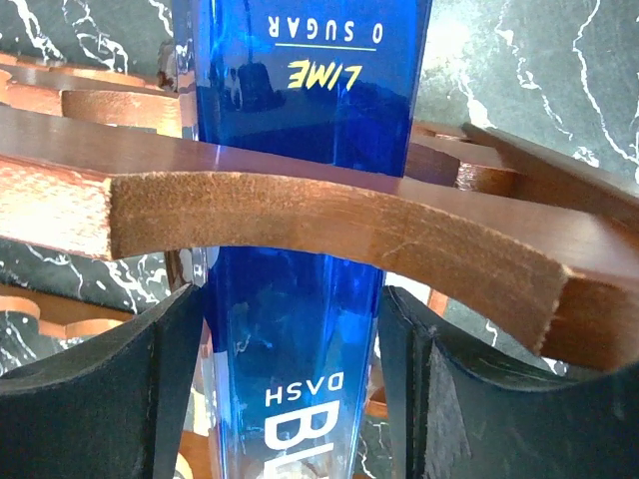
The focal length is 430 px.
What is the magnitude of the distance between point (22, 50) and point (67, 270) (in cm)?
18.6

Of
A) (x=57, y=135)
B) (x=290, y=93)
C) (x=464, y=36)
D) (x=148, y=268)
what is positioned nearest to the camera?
(x=57, y=135)

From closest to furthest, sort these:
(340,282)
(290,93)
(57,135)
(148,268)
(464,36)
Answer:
(57,135), (290,93), (340,282), (464,36), (148,268)

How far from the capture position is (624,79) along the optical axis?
27.6 cm

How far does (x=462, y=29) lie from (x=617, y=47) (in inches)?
3.77

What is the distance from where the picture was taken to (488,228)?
6.9 cm

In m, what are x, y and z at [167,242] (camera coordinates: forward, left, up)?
(0.077, 0.027, -0.001)

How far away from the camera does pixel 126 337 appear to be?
3.51 inches

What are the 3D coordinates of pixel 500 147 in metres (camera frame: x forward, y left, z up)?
(0.177, -0.074, 0.038)

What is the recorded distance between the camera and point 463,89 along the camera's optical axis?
0.292m

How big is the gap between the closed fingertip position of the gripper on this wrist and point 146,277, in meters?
0.274

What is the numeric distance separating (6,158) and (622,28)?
1.087ft

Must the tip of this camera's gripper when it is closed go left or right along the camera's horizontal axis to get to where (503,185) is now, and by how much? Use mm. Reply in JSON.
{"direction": "right", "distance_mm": 74}

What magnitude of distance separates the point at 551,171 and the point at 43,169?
12.7 cm

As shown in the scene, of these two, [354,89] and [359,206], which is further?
[354,89]

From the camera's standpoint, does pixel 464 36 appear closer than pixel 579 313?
No

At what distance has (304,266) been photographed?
0.124 m

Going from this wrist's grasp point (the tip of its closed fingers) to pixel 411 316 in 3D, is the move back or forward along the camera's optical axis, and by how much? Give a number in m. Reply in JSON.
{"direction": "back", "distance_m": 0.032}

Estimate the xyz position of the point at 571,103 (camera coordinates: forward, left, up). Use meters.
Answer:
(0.285, -0.166, 0.090)

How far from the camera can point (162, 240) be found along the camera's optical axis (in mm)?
77

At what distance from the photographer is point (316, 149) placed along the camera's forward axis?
11.2cm

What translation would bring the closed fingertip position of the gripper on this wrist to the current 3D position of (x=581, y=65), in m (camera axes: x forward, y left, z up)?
(0.128, -0.177, 0.131)

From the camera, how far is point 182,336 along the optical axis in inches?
4.52

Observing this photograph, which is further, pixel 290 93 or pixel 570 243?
pixel 290 93

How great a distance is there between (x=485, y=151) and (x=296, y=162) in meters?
0.113

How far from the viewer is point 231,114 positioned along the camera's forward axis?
3.96 inches

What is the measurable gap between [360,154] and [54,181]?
0.241ft
